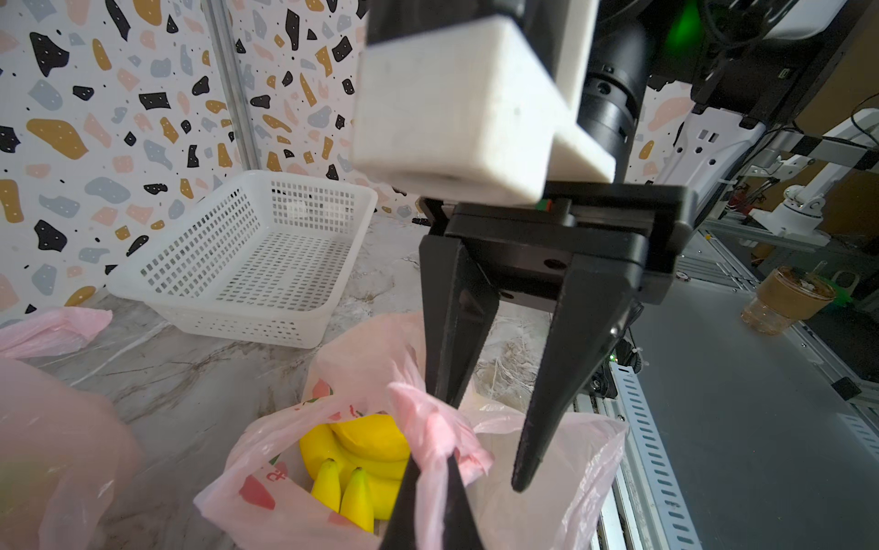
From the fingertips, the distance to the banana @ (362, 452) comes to 23.6 cm.
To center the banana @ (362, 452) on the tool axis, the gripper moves 6.9 cm left and 18.0 cm down.
